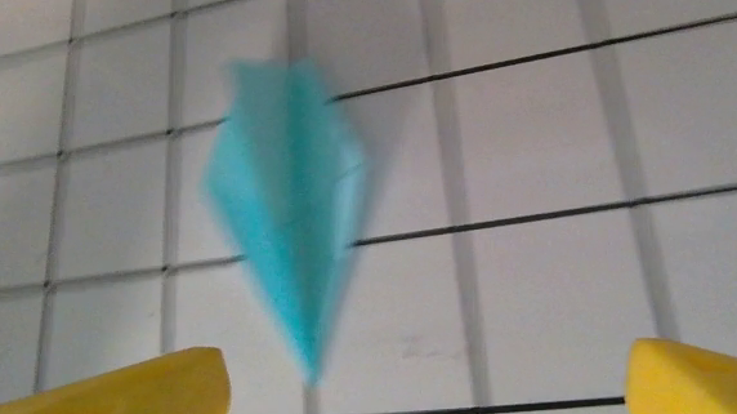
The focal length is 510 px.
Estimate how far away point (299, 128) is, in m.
0.331
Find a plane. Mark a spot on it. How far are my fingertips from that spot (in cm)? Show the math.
Where the fingertips would meet: at (423, 371), depth: about 9.3 cm
Plane: at (290, 209), depth: about 31.1 cm
Forward = object depth - fingertip depth = 31.1 - 9.3 = 21.8 cm
Right of the fingertips: about -7.6 cm
Down from the fingertips: about -1.9 cm
Distance = sqrt(forward^2 + right^2 + down^2) = sqrt(21.8^2 + (-7.6)^2 + (-1.9)^2) = 23.2 cm
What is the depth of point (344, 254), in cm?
31.3
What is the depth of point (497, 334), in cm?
28.1
